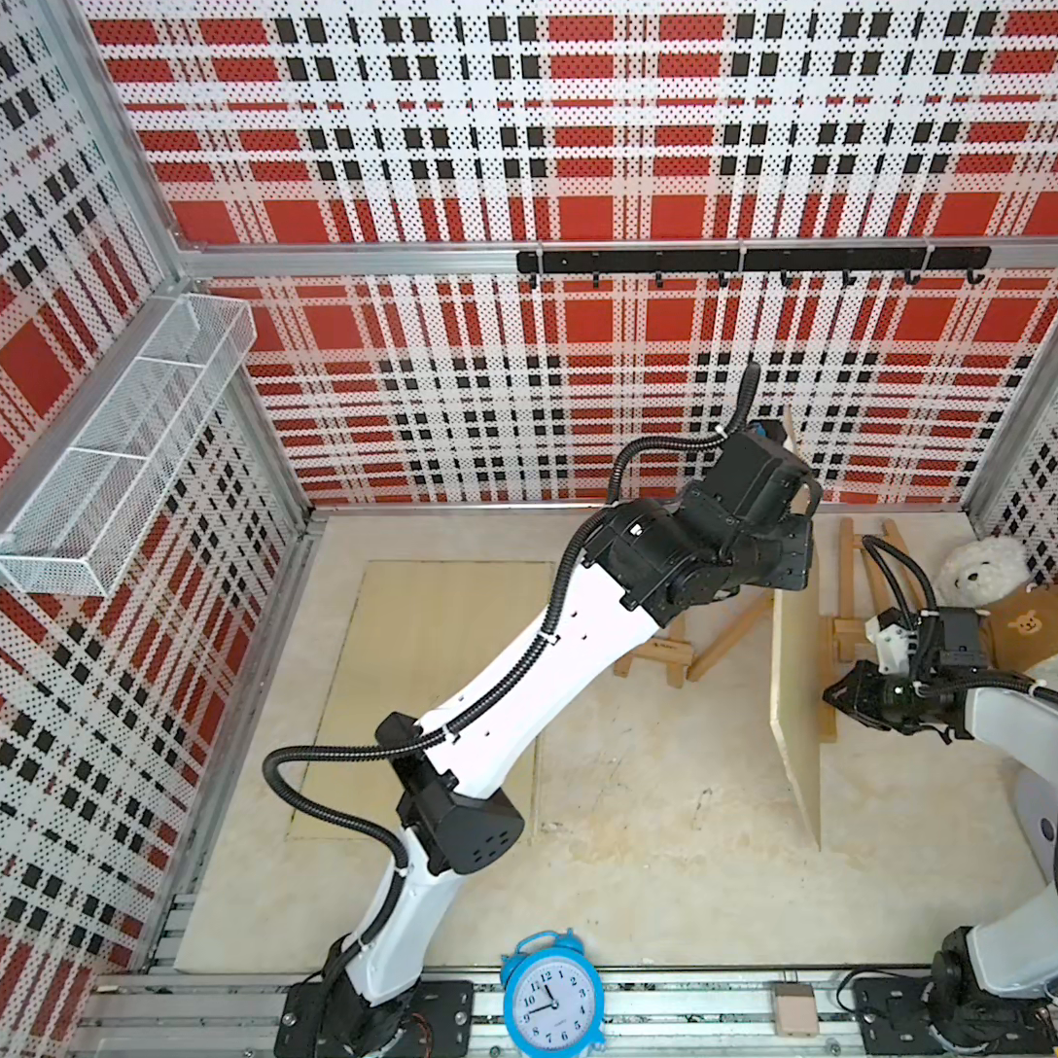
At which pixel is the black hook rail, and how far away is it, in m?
(654, 261), 0.896 m
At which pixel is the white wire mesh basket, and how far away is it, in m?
(79, 535), 0.692 m
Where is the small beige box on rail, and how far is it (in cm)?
(793, 1009), 74.0 cm
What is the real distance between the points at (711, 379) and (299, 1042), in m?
0.990
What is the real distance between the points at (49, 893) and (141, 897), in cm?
15.8
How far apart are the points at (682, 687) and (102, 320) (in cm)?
83.5
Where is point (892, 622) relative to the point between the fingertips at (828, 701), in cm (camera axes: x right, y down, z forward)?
6.0, -10.8, -6.3
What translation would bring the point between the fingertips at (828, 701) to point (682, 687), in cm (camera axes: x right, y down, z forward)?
-18.6, -0.9, 6.7
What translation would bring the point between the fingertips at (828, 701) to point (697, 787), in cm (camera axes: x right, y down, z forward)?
-17.5, 10.7, -2.3
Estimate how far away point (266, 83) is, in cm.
77.4
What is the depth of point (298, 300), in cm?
96.9
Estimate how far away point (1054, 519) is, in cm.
107.1
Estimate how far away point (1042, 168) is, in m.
0.848
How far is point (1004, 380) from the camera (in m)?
1.086
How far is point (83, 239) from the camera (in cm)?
77.4
